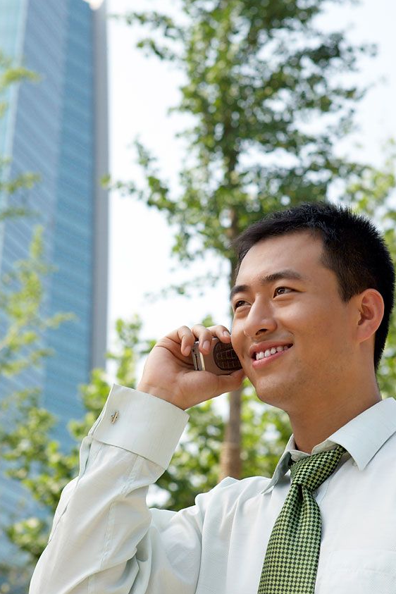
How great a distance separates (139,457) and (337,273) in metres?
0.56

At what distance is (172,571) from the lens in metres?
1.82

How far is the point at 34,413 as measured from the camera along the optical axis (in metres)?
8.09

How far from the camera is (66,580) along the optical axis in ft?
5.64

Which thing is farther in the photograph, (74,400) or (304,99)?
(74,400)

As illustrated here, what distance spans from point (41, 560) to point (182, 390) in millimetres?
437

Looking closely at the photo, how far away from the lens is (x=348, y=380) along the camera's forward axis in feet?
6.04

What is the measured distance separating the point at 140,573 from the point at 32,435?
6028 millimetres

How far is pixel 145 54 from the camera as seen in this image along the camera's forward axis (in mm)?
6158

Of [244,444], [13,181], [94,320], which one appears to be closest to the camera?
[244,444]

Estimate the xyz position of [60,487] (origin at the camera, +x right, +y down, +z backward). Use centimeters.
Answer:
(-98, 136, -653)

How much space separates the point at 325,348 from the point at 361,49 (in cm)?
495

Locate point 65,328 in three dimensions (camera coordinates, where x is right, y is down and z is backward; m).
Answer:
(-10.79, 2.59, -74.51)

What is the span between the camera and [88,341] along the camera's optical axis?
77.9 metres

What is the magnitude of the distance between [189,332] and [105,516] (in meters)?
0.45

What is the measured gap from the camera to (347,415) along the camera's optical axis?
72.6 inches

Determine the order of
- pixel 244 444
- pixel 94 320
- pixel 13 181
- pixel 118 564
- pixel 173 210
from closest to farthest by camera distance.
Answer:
1. pixel 118 564
2. pixel 173 210
3. pixel 244 444
4. pixel 13 181
5. pixel 94 320

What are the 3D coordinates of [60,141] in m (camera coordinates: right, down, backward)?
(-11.72, -13.32, -77.99)

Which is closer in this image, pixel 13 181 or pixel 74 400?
pixel 13 181

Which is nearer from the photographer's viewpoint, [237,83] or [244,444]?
[237,83]

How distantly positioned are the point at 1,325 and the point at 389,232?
12.9ft

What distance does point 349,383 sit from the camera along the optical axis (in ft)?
6.04

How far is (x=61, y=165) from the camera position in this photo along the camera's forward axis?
77878 mm
